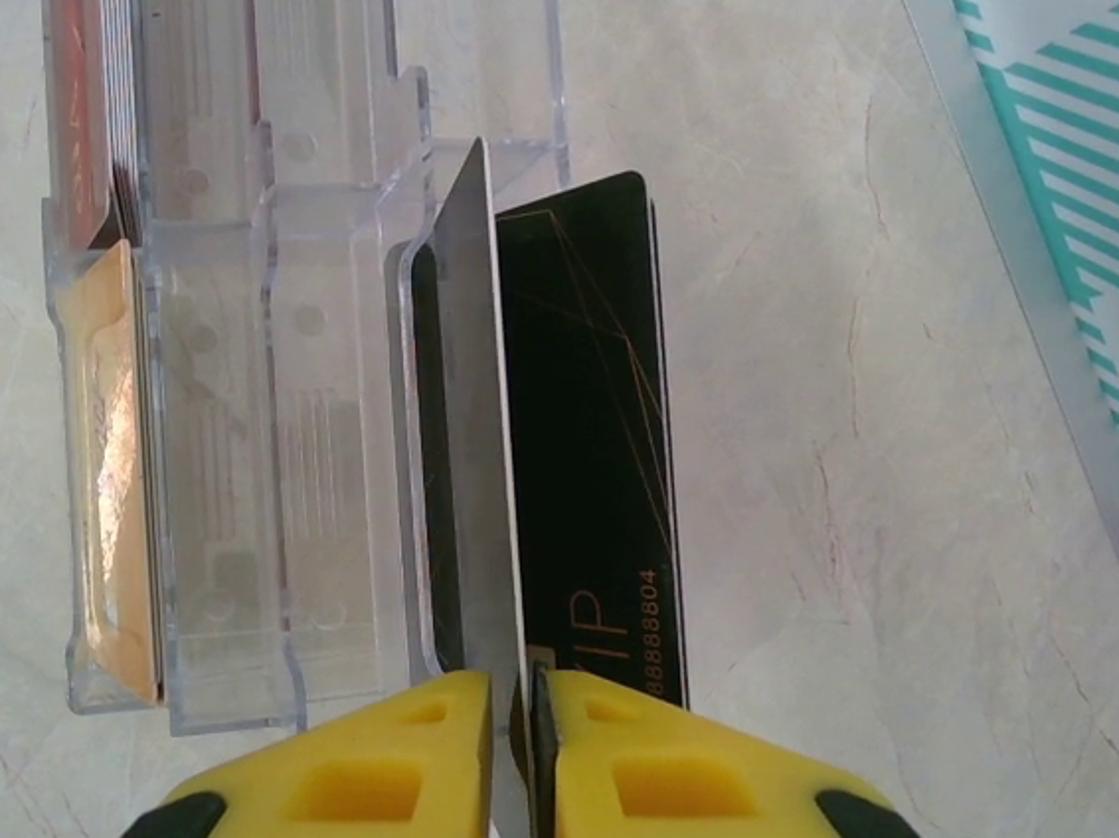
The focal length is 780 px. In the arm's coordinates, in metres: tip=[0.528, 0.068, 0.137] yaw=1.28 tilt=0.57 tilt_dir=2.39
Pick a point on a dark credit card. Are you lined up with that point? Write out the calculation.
Dark credit card: pixel (586, 461)
Spot straight below the gripper: (519, 714)
Offset right in the picture ≈ 0.014 m
Offset up in the picture ≈ 0.029 m
Picture right, in the arm's axes = (cos(yaw), sin(yaw)) = (cos(1.28), sin(1.28)) = (0.287, 0.958)
Picture up, in the arm's axes = (-sin(yaw), cos(yaw)) = (-0.958, 0.287)
Move = offset right × picture right + offset up × picture up = 0.014 × (0.287, 0.958) + 0.029 × (-0.958, 0.287) = (-0.024, 0.022) m
Goal = tip + move = (0.528, 0.068) + (-0.024, 0.022) = (0.504, 0.090) m
Length of the move = √((-0.024)² + 0.022²) = 0.033 m
Lined up (within 0.02 m)? 0.033 ≥ 0.02, so no
